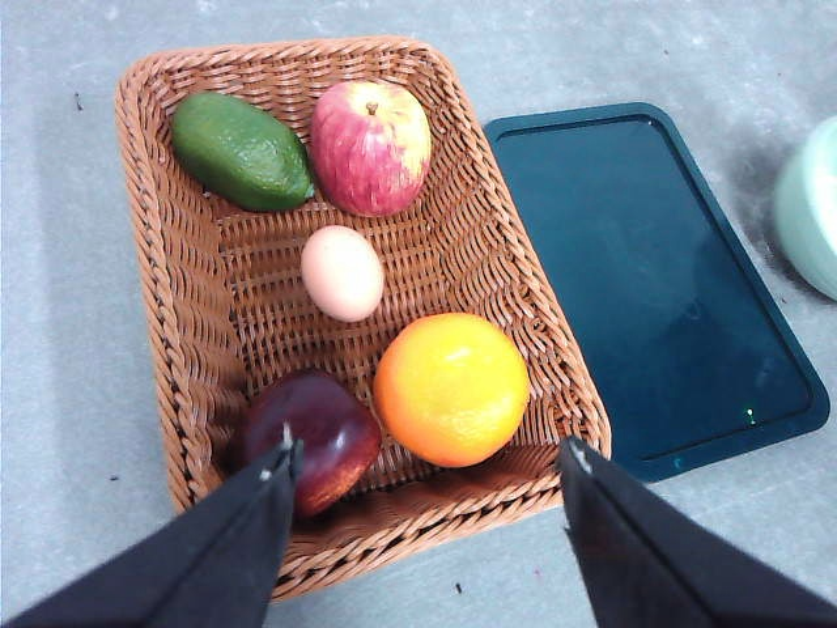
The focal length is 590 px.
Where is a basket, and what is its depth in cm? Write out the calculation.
Pixel: (233, 321)
Edges: (152, 350), (519, 223)
Apparent span = sqrt((519 - 152)^2 + (350 - 223)^2) = 388 px
Actual span: about 19.9 cm
Distance from the camera = focal length * actual span / apparent span = 590 * 19.9 / 388 = 30.3 cm
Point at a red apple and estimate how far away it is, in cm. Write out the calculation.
Pixel: (370, 131)
Edges: (370, 83), (370, 215)
Apparent span = 215 - 83 = 132 px
Actual span: about 7.5 cm
Distance from the camera = focal length * actual span / apparent span = 590 * 7.5 / 132 = 33.5 cm
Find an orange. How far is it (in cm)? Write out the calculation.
Pixel: (451, 380)
Edges: (399, 336), (505, 442)
Apparent span = sqrt((505 - 399)^2 + (442 - 336)^2) = 150 px
Actual span: about 7.3 cm
Distance from the camera = focal length * actual span / apparent span = 590 * 7.3 / 150 = 28.7 cm
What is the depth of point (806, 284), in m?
0.436
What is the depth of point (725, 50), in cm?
53.5
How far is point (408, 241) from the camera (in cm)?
38.1
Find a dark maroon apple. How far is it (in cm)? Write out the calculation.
Pixel: (323, 415)
Edges: (254, 399), (354, 482)
Apparent span = sqrt((354 - 254)^2 + (482 - 399)^2) = 130 px
Actual span: about 5.8 cm
Distance from the camera = focal length * actual span / apparent span = 590 * 5.8 / 130 = 26.3 cm
